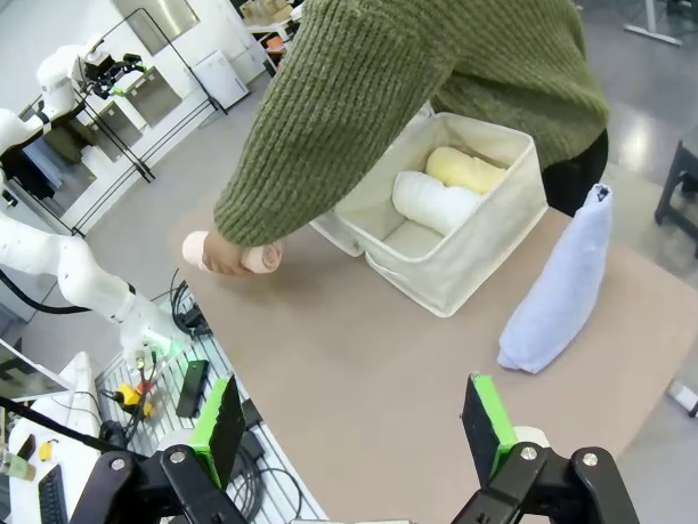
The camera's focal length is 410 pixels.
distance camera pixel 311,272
0.81 meters
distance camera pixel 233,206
0.56 meters
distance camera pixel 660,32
2.06 meters
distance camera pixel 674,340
0.44 meters
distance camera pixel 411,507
0.47 meters
